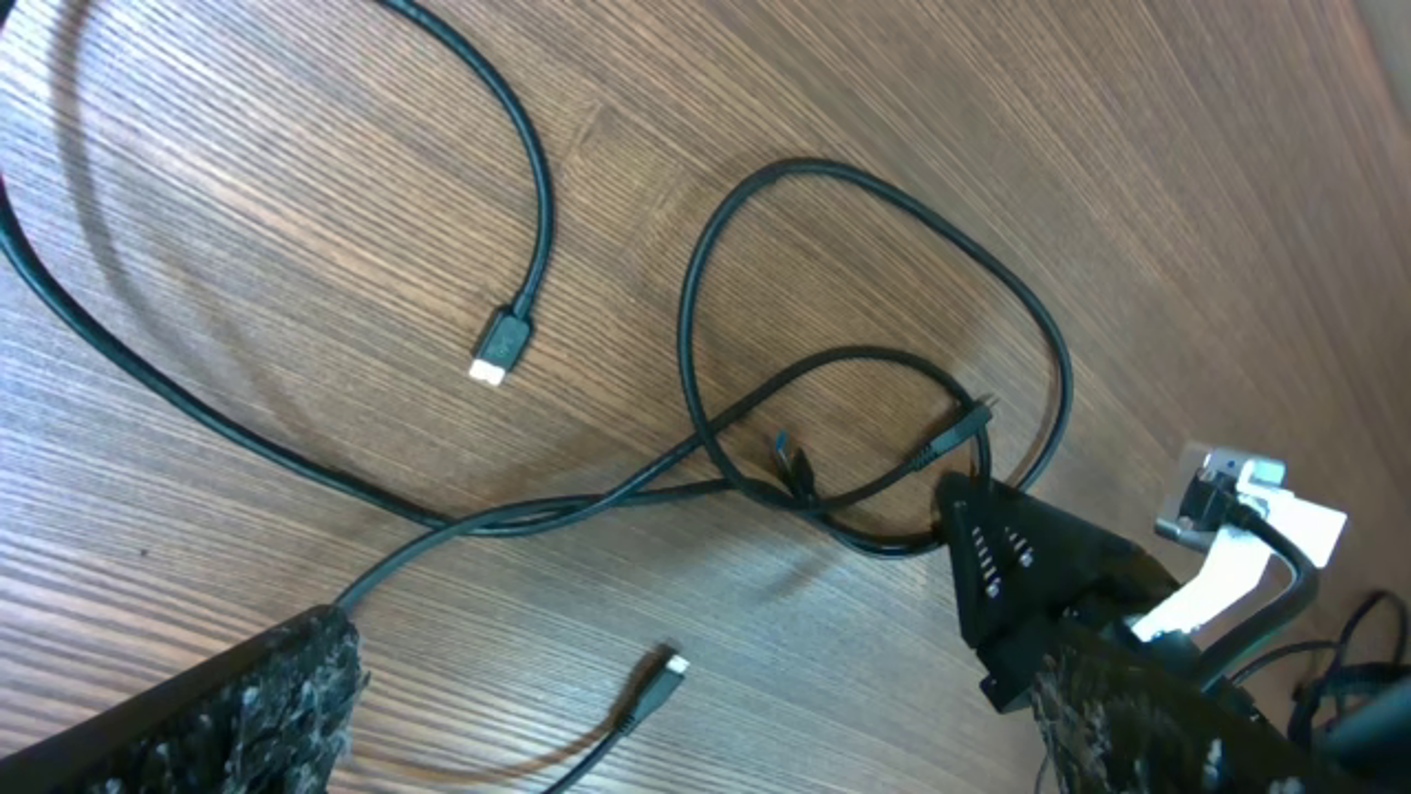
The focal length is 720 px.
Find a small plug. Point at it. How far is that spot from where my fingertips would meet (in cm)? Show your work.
Where the fingertips would meet: pixel (700, 651), depth ≈ 9.5 cm
Small plug: pixel (508, 334), depth ≈ 25.7 cm
Ahead = object depth − fingertip depth = 25.7 − 9.5 = 16.2 cm
Right of the fingertips ≈ -7.1 cm
Down from the fingertips ≈ -5.7 cm
Straight-line distance = √(ahead² + right² + down²) = √(16.2² + (-7.1)² + (-5.7)²) = 18.6 cm
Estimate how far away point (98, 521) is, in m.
0.229
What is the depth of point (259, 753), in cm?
7.8
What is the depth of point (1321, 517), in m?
0.255
